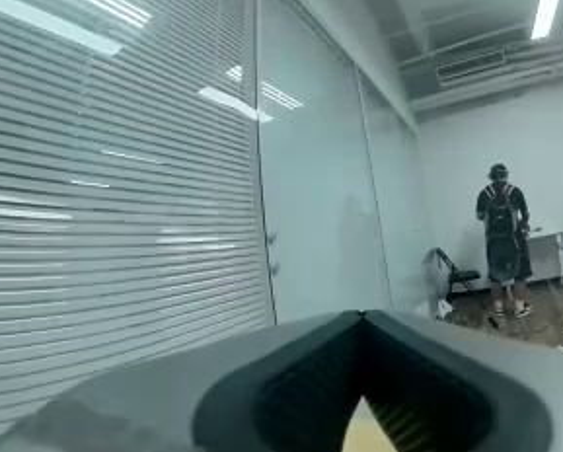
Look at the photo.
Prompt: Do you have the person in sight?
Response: yes

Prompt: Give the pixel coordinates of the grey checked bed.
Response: I can't find the grey checked bed in this picture.

